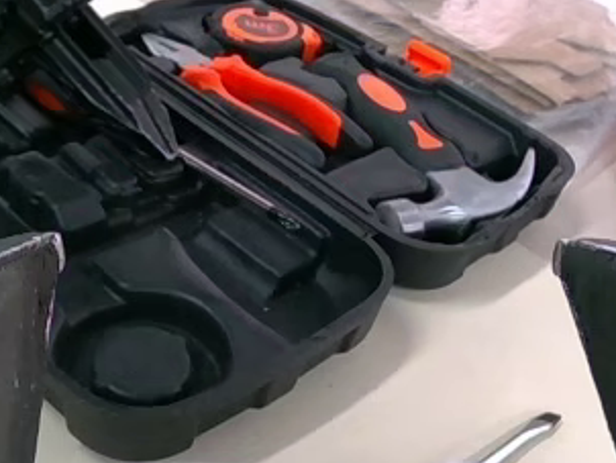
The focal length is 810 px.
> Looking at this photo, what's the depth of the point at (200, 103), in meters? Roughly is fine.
That's 0.38 m.
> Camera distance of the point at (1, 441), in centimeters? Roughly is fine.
Roughly 7 cm from the viewpoint.
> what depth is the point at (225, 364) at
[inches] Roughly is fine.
The depth is 10 in.
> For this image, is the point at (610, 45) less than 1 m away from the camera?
yes
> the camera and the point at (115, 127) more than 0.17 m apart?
yes
